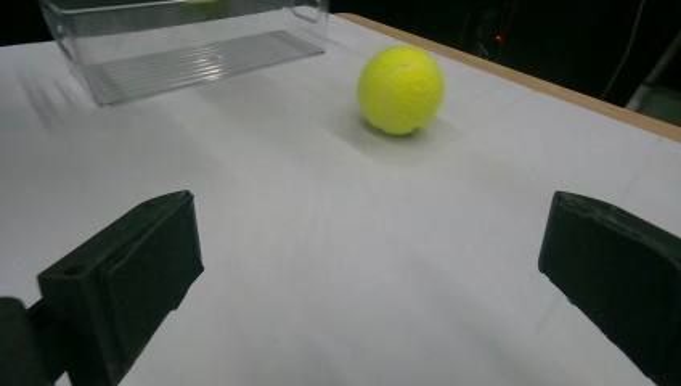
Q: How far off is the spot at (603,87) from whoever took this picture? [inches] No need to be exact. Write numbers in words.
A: fifty-two inches
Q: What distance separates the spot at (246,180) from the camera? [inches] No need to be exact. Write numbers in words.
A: nine inches
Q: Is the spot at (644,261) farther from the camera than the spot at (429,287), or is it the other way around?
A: the spot at (429,287)
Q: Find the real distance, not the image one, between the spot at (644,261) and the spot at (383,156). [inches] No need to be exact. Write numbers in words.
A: eight inches
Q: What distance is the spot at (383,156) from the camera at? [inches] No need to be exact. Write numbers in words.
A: ten inches
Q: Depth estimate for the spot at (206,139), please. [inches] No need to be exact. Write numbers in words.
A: ten inches
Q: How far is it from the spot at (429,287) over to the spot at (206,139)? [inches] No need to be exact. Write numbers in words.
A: seven inches
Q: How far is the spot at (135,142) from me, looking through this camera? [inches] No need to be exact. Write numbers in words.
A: ten inches
